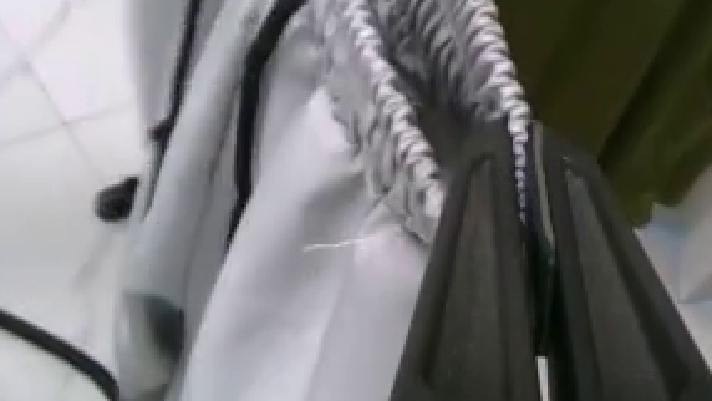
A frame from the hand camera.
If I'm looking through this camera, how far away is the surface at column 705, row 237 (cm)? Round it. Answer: approximately 128 centimetres
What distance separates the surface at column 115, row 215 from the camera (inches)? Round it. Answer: approximately 46 inches
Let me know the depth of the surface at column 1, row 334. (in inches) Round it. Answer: approximately 41 inches
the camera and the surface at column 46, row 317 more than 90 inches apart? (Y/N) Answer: N
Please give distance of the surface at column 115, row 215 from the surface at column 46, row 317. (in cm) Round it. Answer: approximately 17 centimetres
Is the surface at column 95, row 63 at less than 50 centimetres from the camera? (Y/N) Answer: N
